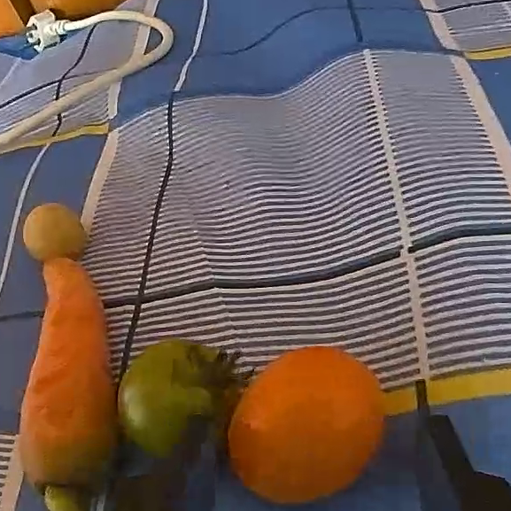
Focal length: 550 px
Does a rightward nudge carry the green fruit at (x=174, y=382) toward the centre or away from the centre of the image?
Toward the centre.
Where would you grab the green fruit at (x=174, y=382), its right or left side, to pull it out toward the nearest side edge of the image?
Left.
